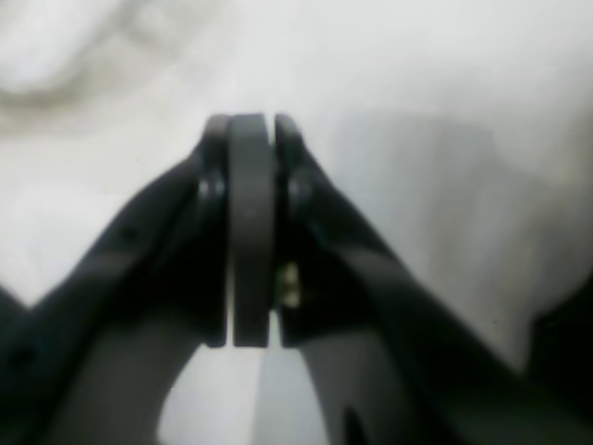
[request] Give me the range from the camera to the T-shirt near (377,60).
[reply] 196 millimetres
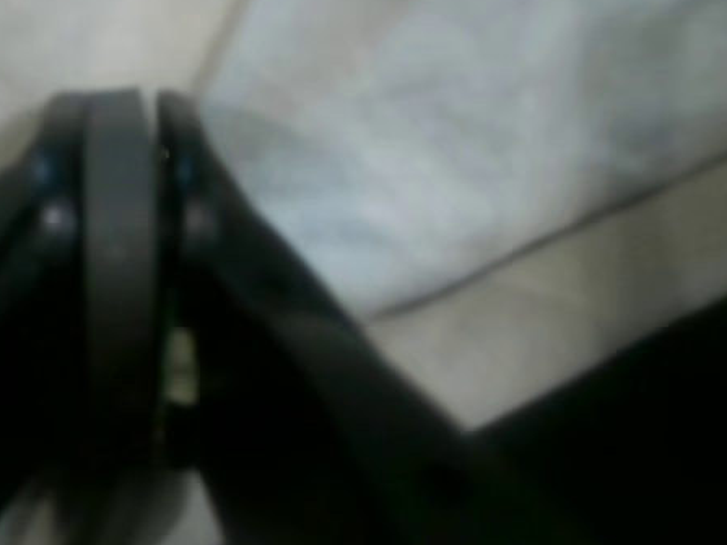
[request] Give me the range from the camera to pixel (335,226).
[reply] 136 millimetres
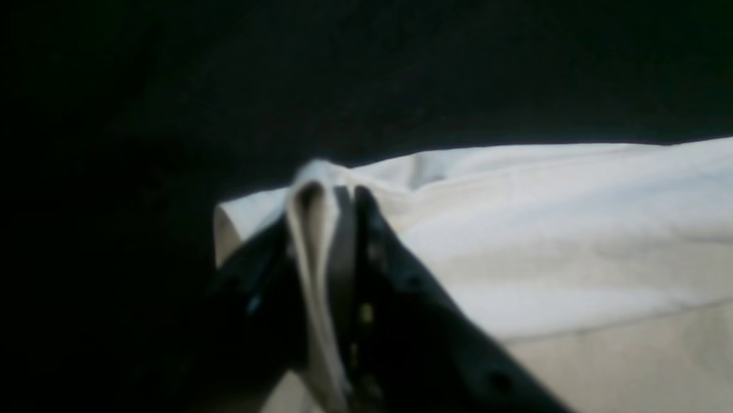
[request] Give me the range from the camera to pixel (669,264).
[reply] 154 millimetres
